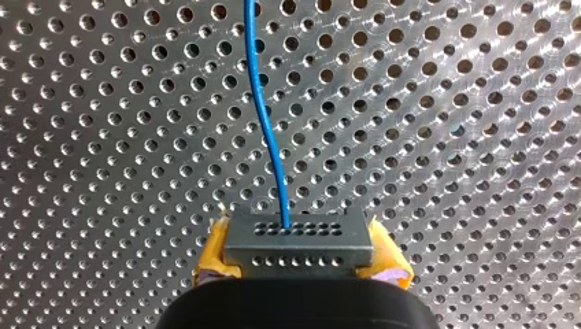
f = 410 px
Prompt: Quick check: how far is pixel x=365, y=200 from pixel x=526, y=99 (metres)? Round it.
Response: 0.12 m

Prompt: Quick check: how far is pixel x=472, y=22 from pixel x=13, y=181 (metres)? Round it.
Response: 0.32 m

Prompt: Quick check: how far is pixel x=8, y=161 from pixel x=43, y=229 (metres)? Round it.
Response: 0.06 m

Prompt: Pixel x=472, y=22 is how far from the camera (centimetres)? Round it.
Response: 23 cm

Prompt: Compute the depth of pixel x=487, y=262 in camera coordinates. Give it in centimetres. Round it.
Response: 31 cm

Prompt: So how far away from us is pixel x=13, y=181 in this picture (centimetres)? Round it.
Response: 30 cm

